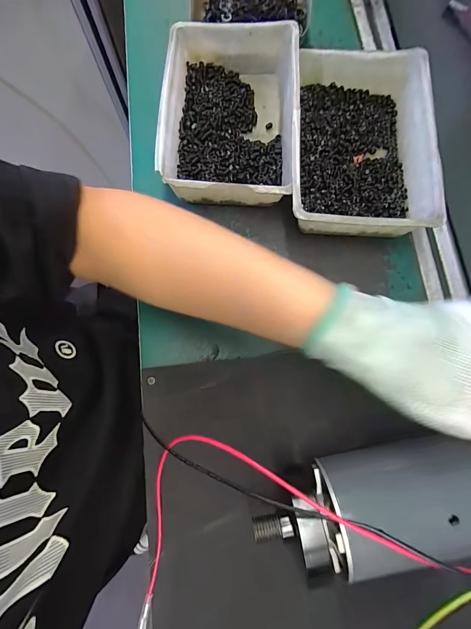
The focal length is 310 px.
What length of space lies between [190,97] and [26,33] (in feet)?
1.430

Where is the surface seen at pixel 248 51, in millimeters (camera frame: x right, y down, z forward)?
(15, -300, 359)

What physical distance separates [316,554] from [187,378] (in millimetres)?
174

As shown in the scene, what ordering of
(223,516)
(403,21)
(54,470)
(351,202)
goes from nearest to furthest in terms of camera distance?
1. (54,470)
2. (223,516)
3. (351,202)
4. (403,21)

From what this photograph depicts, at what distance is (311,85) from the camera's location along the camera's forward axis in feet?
1.173

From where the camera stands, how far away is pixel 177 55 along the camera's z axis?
1.162ft

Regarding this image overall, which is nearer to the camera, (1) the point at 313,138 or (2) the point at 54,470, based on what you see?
(2) the point at 54,470

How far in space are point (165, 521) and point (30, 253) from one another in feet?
0.827

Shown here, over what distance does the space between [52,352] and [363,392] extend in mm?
286

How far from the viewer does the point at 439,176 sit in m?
0.297

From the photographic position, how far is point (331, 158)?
33.7 cm

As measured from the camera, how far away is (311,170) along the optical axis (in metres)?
0.332

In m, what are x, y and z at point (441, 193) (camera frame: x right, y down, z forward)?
(0.191, -0.112, 0.291)

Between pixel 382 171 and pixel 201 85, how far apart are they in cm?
23.3

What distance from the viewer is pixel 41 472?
22.6 centimetres

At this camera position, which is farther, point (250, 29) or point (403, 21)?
point (403, 21)

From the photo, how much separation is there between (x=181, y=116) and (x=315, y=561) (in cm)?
43.6

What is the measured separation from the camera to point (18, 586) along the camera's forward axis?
0.171 meters

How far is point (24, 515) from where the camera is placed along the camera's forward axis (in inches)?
8.09

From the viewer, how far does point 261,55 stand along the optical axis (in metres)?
0.364

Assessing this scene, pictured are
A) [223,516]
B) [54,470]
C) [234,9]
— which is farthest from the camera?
[234,9]

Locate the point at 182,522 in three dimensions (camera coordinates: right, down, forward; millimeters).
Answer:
(-48, 189, 284)

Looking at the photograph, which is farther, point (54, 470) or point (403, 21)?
point (403, 21)
